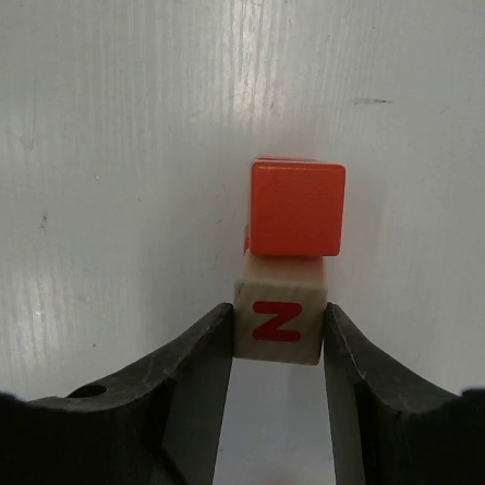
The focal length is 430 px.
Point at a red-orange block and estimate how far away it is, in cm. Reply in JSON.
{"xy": [298, 196], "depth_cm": 13.4}
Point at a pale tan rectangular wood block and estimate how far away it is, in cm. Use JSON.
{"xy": [280, 299], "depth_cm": 13.4}
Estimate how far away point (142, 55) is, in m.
0.17
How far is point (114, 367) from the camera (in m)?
0.20
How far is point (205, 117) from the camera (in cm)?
18.0
